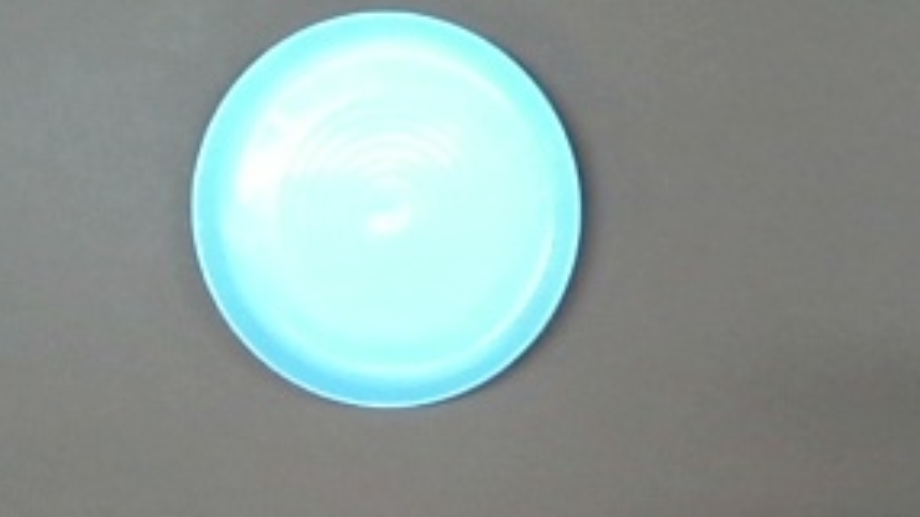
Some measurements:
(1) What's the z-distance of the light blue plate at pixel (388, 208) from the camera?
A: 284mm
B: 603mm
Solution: B
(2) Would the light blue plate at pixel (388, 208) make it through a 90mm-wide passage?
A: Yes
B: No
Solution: B
